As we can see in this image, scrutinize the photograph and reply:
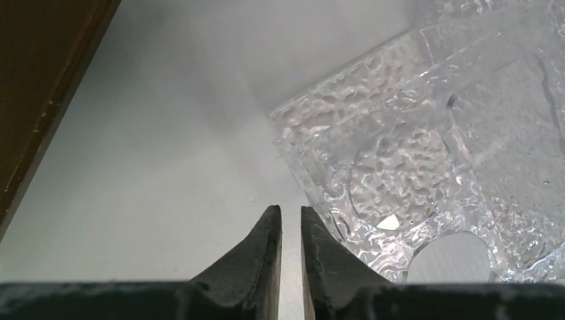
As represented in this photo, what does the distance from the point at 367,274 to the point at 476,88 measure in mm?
170

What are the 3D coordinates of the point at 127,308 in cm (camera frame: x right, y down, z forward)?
(-1.3, 1.3, 3.3)

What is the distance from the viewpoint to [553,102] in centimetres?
22.2

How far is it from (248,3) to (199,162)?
0.078 metres

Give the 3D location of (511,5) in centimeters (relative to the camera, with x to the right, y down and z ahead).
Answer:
(12.5, -8.4, 20.5)

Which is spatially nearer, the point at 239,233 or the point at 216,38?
the point at 216,38

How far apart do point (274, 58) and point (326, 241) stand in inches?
4.28

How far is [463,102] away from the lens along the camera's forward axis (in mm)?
210

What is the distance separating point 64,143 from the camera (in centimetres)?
17.3

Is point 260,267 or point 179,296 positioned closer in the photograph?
point 179,296

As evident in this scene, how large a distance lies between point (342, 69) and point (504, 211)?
0.454 feet

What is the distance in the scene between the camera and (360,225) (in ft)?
0.695

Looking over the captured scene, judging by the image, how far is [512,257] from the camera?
23.9 centimetres

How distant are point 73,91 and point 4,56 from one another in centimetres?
2.4

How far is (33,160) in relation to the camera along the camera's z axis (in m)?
0.150

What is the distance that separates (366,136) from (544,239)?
14.7 centimetres

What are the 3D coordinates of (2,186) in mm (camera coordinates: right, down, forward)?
(-107, 10, 148)

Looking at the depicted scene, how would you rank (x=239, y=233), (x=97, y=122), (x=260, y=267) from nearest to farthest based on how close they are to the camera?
(x=260, y=267)
(x=97, y=122)
(x=239, y=233)

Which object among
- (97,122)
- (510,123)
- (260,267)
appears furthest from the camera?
(510,123)

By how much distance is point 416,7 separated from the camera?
19.4 cm

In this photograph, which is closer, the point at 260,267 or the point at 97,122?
the point at 260,267

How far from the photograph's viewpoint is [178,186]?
0.187m

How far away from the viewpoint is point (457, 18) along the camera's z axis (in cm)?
20.0
